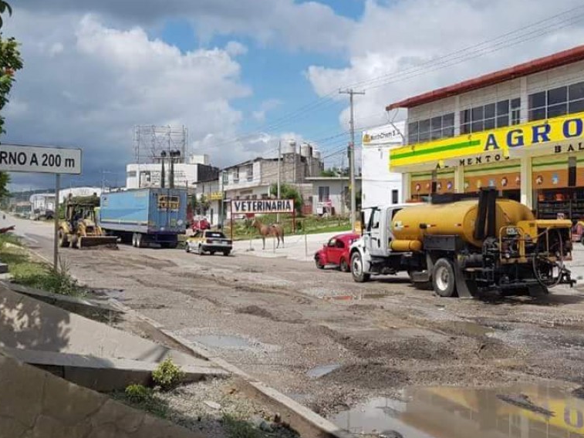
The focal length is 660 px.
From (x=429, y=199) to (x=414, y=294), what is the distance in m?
2.81

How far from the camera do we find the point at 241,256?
38.0 m

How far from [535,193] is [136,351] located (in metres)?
30.0

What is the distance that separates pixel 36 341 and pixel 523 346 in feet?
23.0

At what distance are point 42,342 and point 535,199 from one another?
3047 centimetres

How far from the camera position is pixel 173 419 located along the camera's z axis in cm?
569

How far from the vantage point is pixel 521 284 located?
15492 millimetres

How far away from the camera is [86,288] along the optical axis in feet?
55.1

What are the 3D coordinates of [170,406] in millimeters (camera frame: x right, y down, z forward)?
(-1138, 1754, 6141)

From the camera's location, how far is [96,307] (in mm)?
11607

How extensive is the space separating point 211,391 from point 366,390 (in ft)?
5.95

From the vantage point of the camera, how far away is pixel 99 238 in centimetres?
3917

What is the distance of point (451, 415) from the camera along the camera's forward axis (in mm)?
6630

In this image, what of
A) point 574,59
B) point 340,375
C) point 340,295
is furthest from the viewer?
point 574,59

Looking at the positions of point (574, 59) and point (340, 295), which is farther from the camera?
point (574, 59)

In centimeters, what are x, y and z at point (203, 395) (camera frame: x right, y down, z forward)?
(-90, 180, 670)

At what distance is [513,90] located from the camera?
35997mm

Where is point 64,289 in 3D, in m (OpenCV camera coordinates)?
(-4.46, 1.38, 12.86)

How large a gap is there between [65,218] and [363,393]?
40582 mm

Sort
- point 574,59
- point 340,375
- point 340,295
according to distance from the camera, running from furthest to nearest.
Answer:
point 574,59 → point 340,295 → point 340,375

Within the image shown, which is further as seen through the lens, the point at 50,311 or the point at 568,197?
the point at 568,197

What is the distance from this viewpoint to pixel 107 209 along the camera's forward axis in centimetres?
5055

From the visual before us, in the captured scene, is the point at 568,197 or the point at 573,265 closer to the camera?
the point at 573,265
